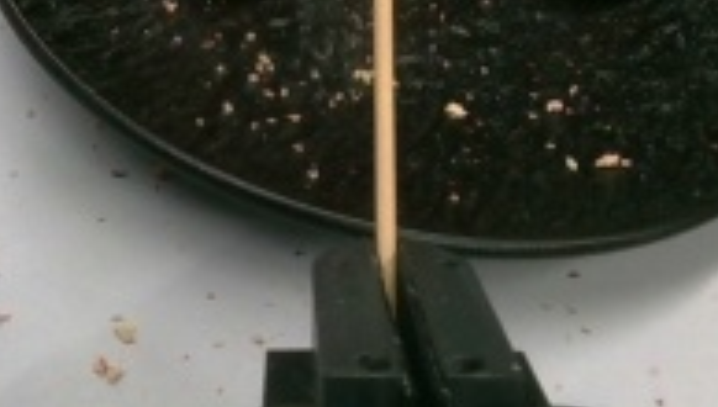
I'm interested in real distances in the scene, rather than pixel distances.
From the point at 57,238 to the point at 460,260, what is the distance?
0.09 metres

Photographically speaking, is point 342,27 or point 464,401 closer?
point 464,401

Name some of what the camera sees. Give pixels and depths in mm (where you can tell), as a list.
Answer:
- thin wooden skewer [379,42]
- plate [72,24]: 162 mm

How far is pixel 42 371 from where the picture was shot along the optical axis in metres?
0.14

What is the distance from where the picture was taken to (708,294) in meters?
0.18

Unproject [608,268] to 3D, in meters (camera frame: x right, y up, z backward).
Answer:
(0.054, -0.014, -0.177)

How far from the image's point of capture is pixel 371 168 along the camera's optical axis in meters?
0.16

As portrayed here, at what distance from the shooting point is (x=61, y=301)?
145 mm

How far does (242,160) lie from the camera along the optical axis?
0.483 feet

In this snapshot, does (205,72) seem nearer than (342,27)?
Yes

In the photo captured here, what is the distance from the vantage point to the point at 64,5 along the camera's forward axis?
0.541 feet

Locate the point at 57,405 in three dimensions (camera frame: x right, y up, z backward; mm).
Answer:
(-52, -35, -133)

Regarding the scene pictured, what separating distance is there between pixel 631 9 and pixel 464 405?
17.4 cm

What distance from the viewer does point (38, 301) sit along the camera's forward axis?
14.4cm

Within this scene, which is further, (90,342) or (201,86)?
(201,86)

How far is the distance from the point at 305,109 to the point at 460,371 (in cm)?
10.4

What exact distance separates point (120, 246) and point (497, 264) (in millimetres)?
78

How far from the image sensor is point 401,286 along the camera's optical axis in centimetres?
9.4
